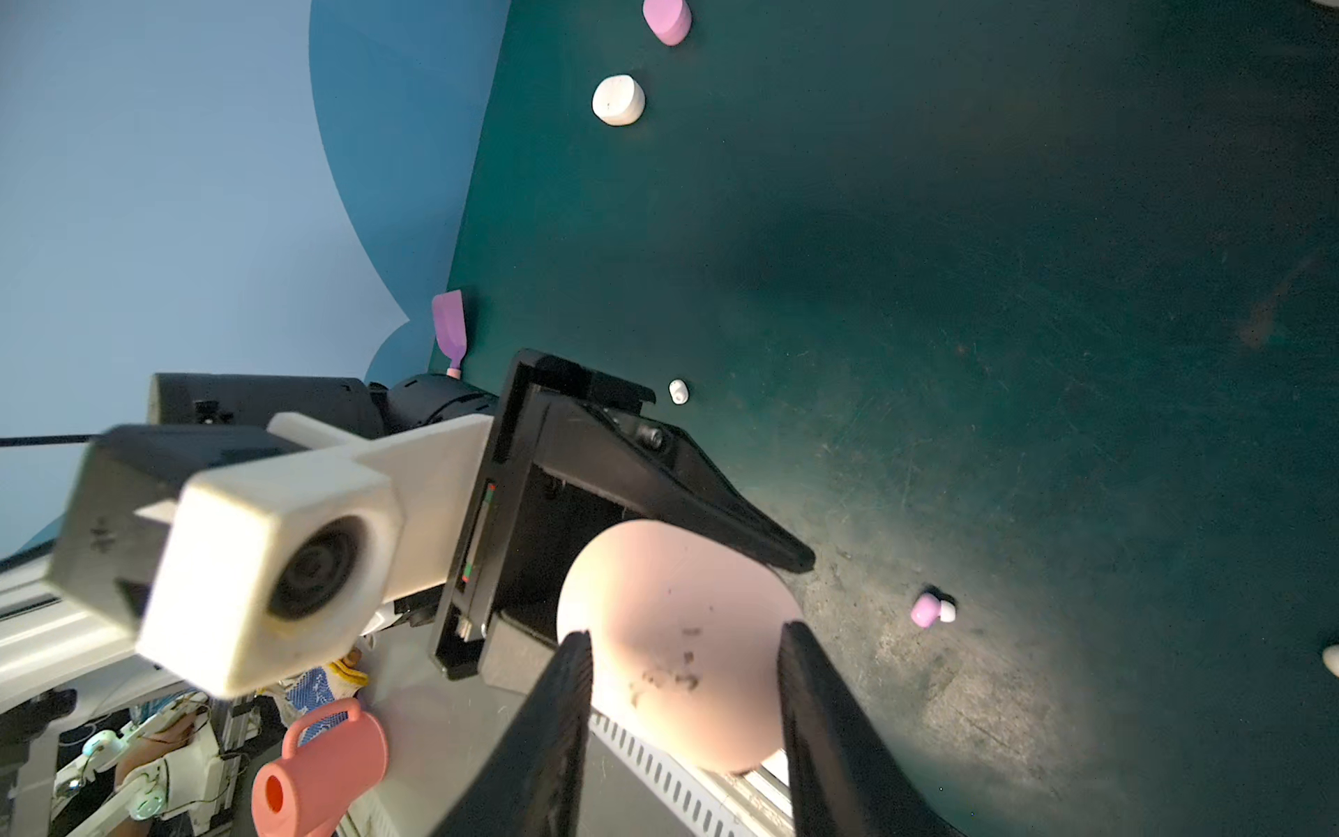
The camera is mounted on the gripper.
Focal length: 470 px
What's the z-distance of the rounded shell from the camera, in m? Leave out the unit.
0.092
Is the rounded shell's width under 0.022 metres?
No.
